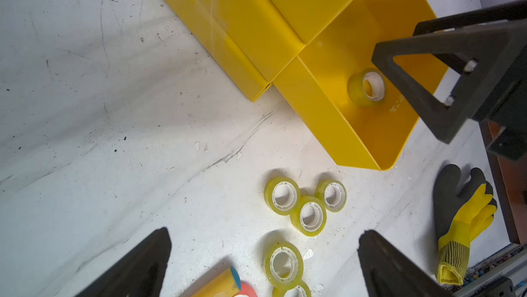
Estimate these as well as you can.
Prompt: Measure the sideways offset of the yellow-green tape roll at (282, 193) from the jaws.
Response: right 2.2 centimeters

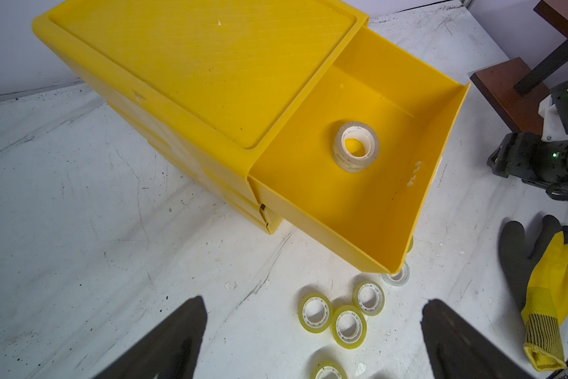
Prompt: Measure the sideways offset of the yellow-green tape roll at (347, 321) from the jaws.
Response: right 4.4 centimeters

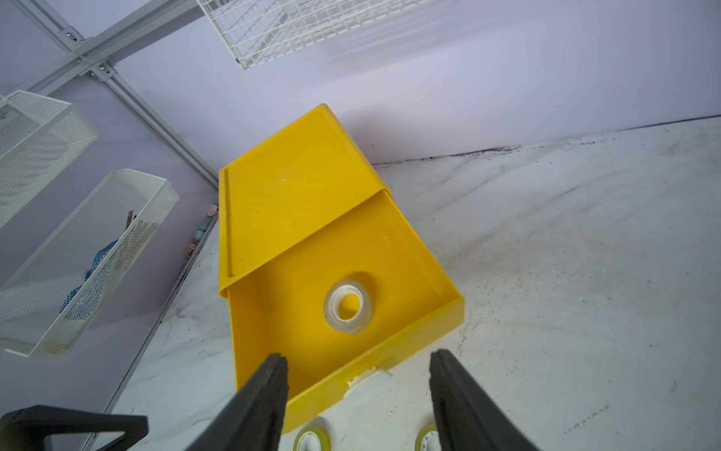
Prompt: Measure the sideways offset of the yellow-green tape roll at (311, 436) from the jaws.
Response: left 6.1 centimeters

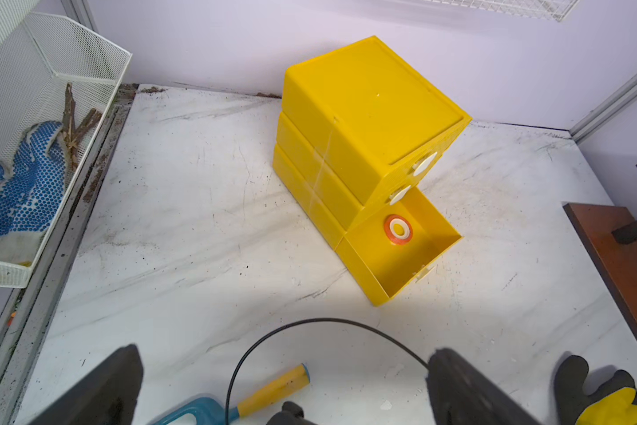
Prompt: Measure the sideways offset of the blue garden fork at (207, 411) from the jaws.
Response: left 10.3 centimeters

